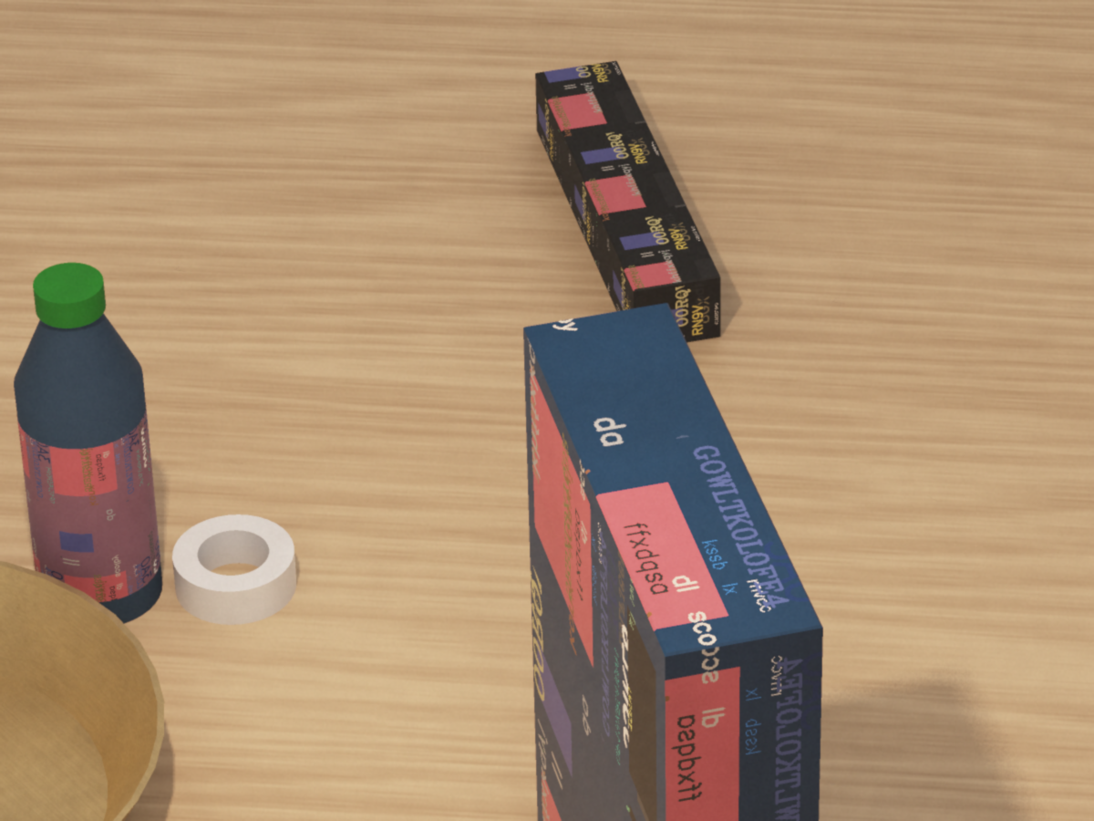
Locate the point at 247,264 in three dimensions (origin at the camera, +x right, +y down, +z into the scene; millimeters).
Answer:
(-147, -72, 2191)

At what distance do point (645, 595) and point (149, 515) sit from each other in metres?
0.482

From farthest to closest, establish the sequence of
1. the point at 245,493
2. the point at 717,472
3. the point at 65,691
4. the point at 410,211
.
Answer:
the point at 410,211, the point at 245,493, the point at 65,691, the point at 717,472

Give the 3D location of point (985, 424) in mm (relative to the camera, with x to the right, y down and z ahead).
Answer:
(204, 7, 2076)

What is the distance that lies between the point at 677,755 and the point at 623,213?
66.5 centimetres

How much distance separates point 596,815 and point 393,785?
23.3 cm

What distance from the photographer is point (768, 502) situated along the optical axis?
2033 mm

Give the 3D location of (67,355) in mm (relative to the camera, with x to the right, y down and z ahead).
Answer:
(-204, -23, 1895)

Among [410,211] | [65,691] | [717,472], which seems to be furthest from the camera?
[410,211]

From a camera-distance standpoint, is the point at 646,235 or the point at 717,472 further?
the point at 646,235

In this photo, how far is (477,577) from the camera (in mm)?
1994

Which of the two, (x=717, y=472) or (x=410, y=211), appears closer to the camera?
(x=717, y=472)

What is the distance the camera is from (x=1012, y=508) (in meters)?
2.026

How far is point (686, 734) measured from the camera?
152.1 centimetres

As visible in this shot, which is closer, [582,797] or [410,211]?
[582,797]

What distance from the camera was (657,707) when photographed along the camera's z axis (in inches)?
59.97

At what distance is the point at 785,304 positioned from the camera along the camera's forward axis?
2155 mm

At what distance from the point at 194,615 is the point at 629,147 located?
371 mm

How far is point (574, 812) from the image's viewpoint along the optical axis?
67.39 inches

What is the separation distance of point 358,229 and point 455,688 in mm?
352

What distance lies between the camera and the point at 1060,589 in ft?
6.495

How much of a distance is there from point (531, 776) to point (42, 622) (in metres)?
0.225

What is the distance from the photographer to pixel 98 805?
1.873 m
